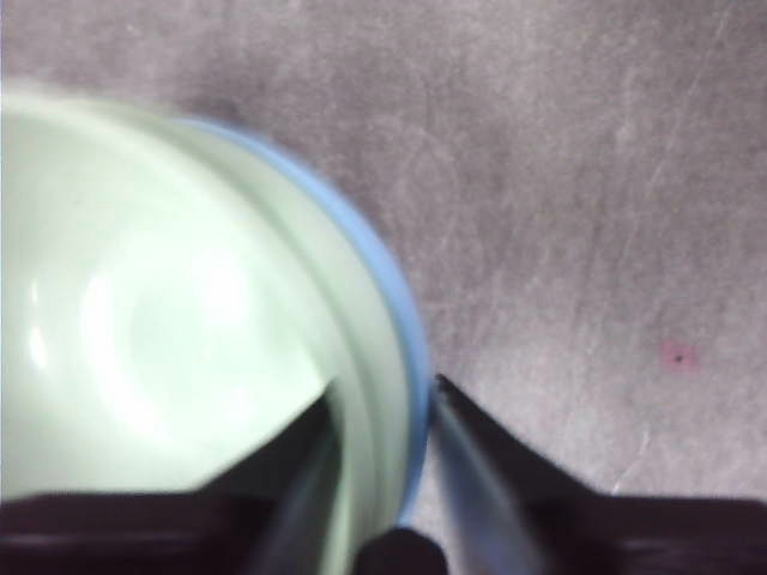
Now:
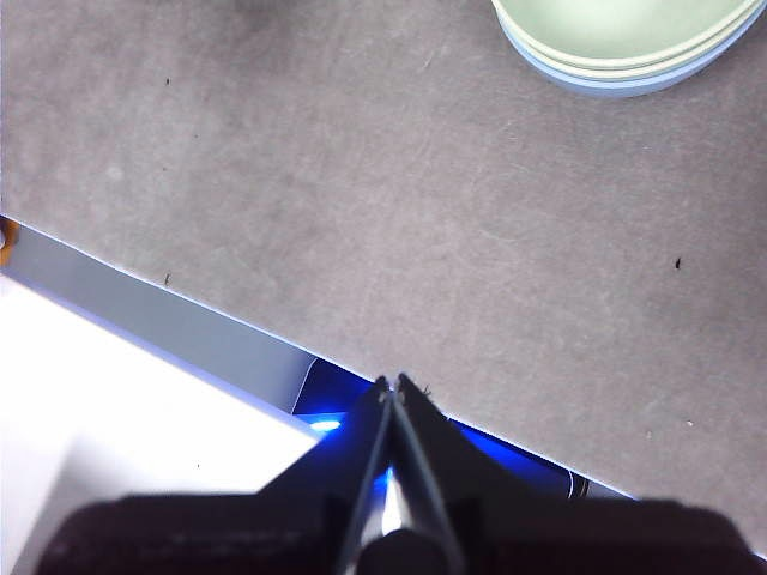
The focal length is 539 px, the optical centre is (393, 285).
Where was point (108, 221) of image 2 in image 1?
out of view
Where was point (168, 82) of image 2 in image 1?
out of view
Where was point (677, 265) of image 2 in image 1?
out of view
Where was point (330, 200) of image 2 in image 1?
out of view
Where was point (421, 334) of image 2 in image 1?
out of view
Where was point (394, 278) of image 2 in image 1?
out of view
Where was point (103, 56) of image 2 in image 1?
out of view
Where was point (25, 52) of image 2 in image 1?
out of view
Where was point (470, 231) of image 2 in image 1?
out of view
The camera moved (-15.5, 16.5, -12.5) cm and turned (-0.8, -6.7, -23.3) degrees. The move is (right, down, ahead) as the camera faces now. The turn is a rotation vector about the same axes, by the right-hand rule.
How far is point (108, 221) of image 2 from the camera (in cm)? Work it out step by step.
In image 1: out of view, so can't triangulate
Estimated depth ≈ 43.9 cm
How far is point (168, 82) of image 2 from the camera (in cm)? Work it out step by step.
In image 1: out of view, so can't triangulate
Estimated depth ≈ 43.2 cm
